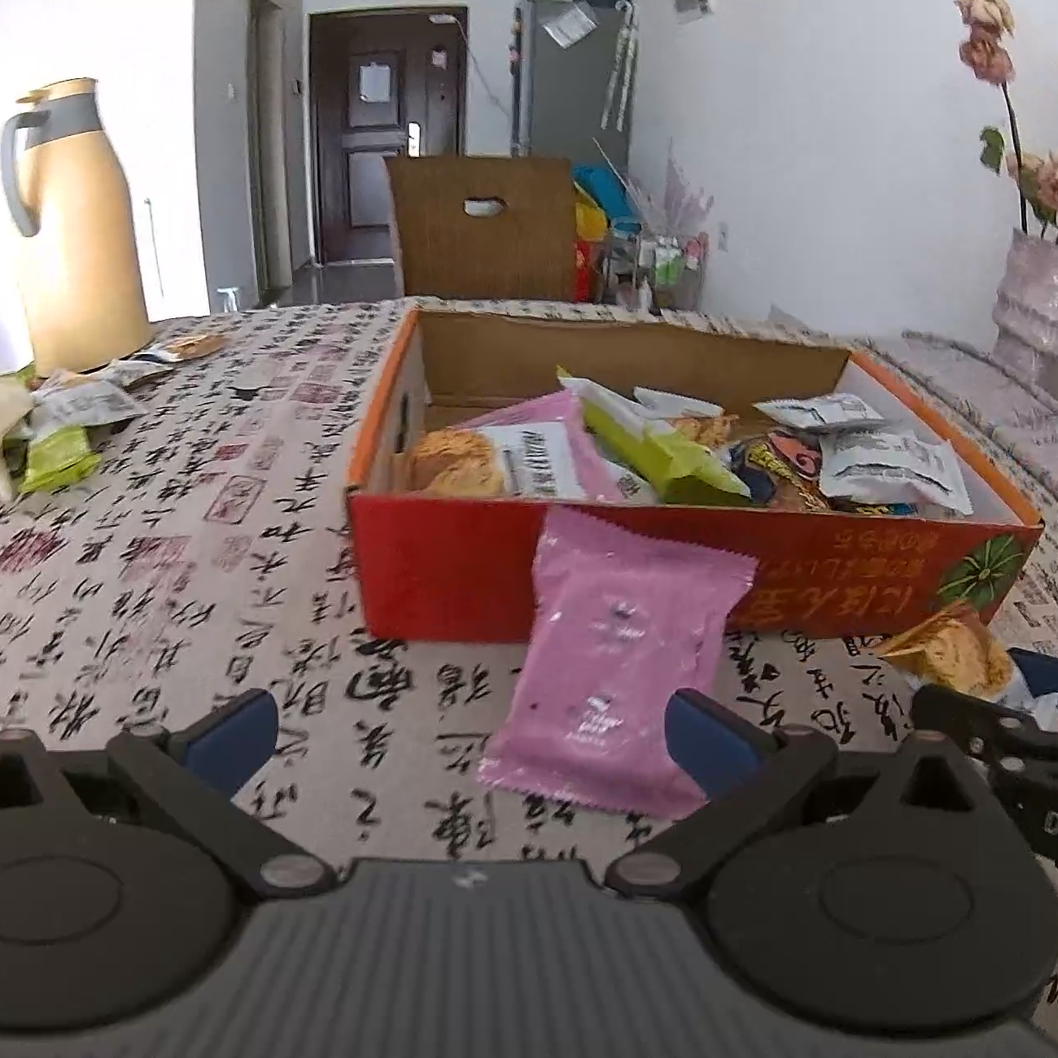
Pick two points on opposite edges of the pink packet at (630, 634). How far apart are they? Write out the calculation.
Physical size: about 8.8 cm
Edge pixels: (586, 806), (656, 539)
Size in pixels = sqrt((656 - 586)^2 + (806 - 539)^2) = 276 px
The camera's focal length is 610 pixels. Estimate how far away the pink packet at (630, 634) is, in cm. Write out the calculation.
Distance from the camera = focal length * physical size / size in pixels = 610 * 8.8 / 276 = 19.4 cm
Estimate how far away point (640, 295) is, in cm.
194.6
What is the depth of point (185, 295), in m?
2.371
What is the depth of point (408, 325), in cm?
33.9
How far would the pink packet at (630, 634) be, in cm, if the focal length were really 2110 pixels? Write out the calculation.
Distance from the camera = focal length * physical size / size in pixels = 2110 * 8.8 / 276 = 67.3 cm
